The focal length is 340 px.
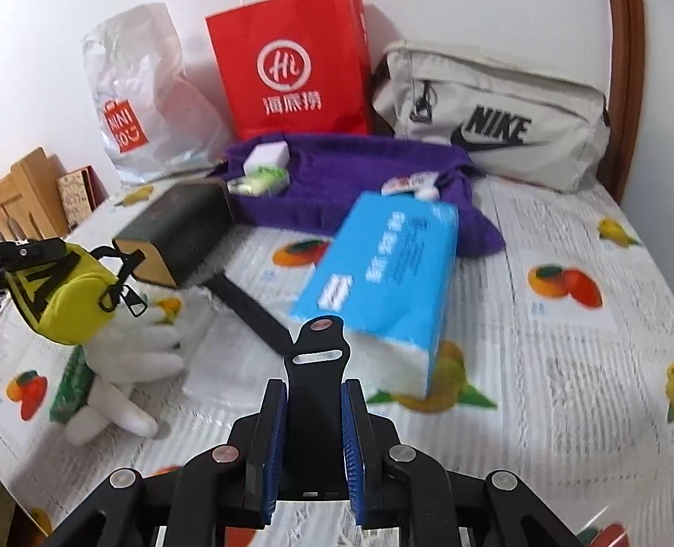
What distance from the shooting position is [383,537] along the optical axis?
0.14m

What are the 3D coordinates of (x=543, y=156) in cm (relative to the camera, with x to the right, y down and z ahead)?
(28.9, -16.8, 38.6)

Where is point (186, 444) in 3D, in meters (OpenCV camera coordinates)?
(-0.100, 0.113, 0.188)

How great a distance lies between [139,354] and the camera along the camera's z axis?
0.743ft

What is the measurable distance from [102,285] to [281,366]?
138 millimetres

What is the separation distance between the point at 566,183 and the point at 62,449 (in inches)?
26.14

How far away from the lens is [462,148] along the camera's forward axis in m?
0.42

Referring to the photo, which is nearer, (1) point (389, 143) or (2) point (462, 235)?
(2) point (462, 235)

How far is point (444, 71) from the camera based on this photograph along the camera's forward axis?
387 millimetres

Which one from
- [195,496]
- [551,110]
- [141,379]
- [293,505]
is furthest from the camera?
[551,110]

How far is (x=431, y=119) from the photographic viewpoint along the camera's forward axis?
16.68 inches

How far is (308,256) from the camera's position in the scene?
0.33 meters

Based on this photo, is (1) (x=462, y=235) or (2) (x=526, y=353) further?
(1) (x=462, y=235)

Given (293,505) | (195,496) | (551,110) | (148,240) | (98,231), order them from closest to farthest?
(195,496)
(293,505)
(148,240)
(551,110)
(98,231)

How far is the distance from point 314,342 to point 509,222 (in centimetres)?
30.5

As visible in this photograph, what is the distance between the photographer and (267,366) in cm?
23.4

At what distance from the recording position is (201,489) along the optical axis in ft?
0.19

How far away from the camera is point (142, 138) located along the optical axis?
0.46 meters

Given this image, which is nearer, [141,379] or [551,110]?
[141,379]

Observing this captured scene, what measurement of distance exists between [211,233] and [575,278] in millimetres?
381

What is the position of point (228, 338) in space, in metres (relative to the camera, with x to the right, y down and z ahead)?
(-0.088, 0.052, 0.259)

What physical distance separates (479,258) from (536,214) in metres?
0.14

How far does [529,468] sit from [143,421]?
0.26m
